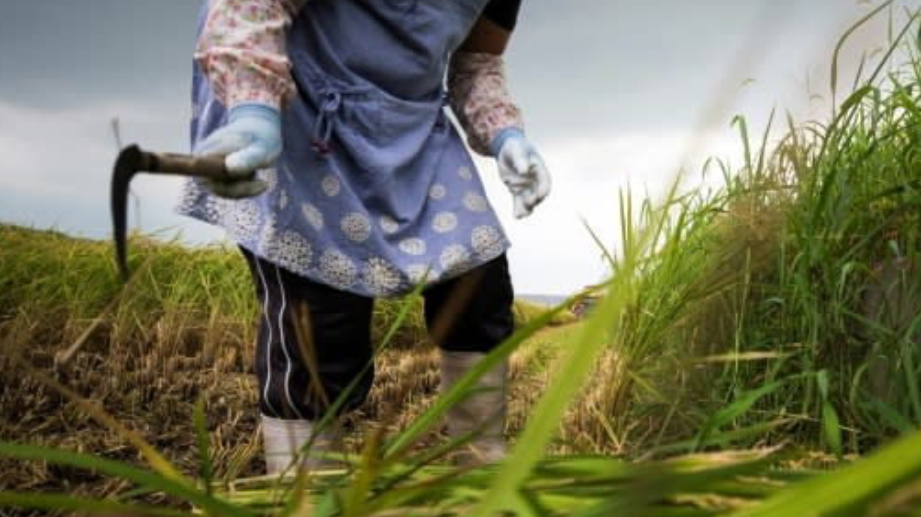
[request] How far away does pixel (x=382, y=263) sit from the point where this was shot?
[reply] About 1.37 m.
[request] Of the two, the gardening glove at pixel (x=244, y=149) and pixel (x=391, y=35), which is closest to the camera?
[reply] The gardening glove at pixel (x=244, y=149), by the look of it.
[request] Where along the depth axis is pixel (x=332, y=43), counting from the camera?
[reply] Close to 1.37 m.
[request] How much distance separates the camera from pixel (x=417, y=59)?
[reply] Close to 1.41 m.
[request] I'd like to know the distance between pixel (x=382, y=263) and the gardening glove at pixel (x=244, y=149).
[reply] Roughly 0.33 m in a straight line.
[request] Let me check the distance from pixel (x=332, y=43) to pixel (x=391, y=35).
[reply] ~0.10 m
